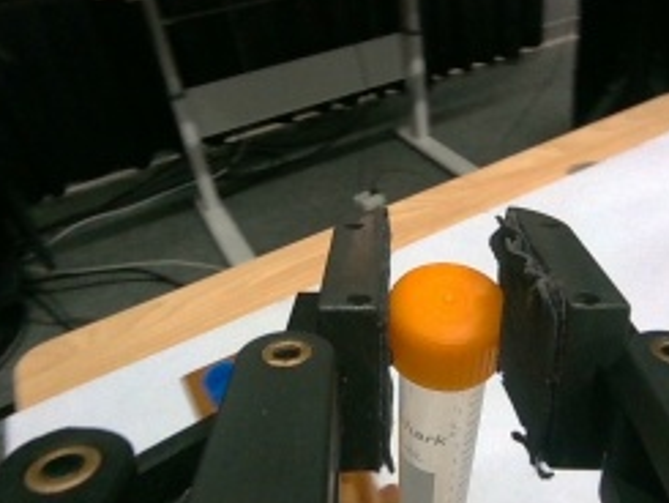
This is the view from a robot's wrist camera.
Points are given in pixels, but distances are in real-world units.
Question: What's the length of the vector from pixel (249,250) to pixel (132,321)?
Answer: 1.12 meters

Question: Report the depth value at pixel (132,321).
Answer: 0.51 meters

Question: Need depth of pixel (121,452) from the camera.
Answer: 0.06 meters

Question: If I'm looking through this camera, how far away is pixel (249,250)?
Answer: 1.63 meters

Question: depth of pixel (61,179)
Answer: 2.10 meters

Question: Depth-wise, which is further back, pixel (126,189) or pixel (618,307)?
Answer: pixel (126,189)

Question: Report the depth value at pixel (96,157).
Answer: 2.12 meters

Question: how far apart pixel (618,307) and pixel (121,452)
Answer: 0.06 meters

